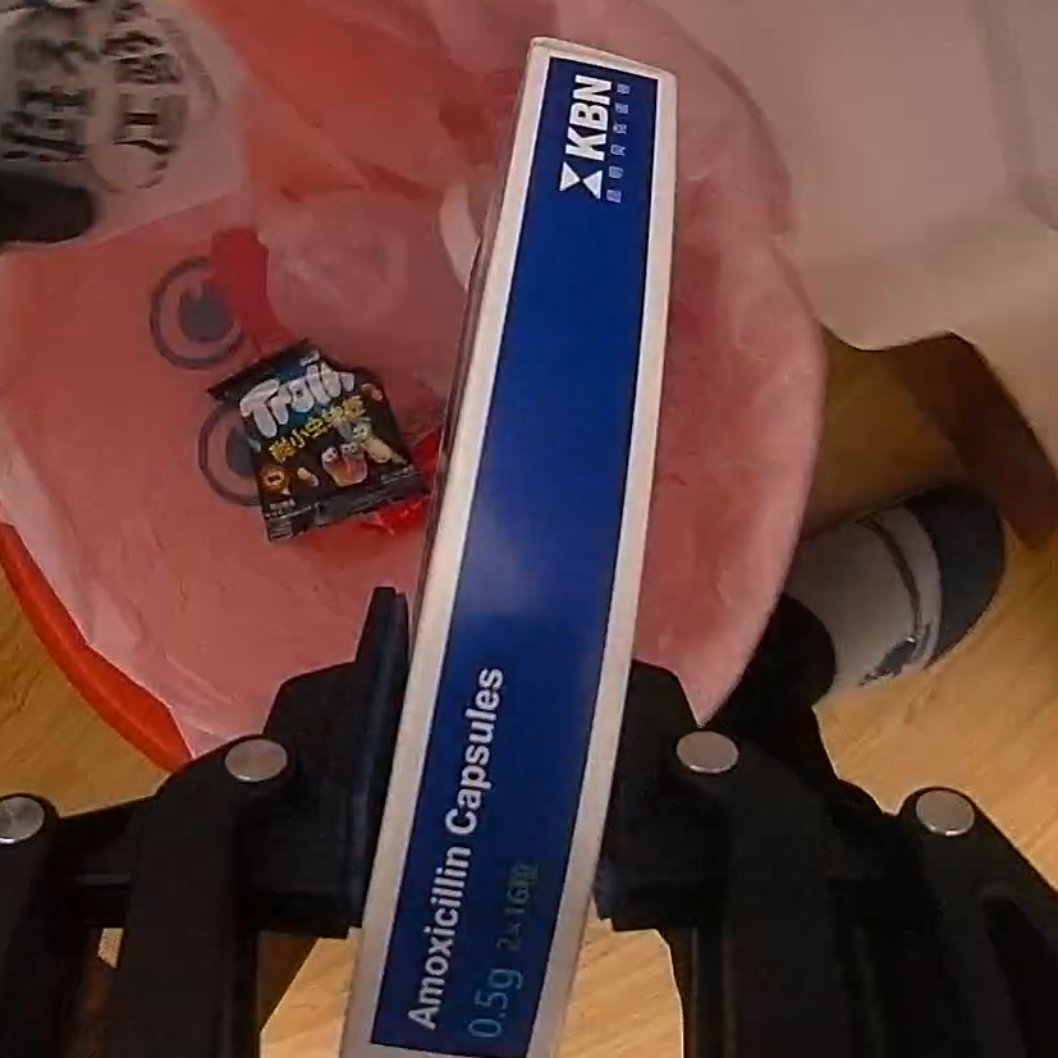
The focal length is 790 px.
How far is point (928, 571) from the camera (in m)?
0.404
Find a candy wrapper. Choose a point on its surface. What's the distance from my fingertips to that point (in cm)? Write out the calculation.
Where the fingertips would meet: pixel (470, 637), depth ≈ 12.9 cm
Candy wrapper: pixel (323, 452), depth ≈ 36.3 cm
Forward = object depth - fingertip depth = 36.3 - 12.9 = 23.4 cm
Right of the fingertips ≈ -6.6 cm
Down from the fingertips ≈ -2.2 cm
Distance = sqrt(forward^2 + right^2 + down^2) = sqrt(23.4^2 + (-6.6)^2 + (-2.2)^2) = 24.4 cm
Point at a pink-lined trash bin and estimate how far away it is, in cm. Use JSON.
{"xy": [745, 465], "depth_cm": 19.4}
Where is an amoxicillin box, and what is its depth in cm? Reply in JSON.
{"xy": [540, 541], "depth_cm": 7.8}
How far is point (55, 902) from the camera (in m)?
0.057
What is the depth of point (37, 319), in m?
0.281
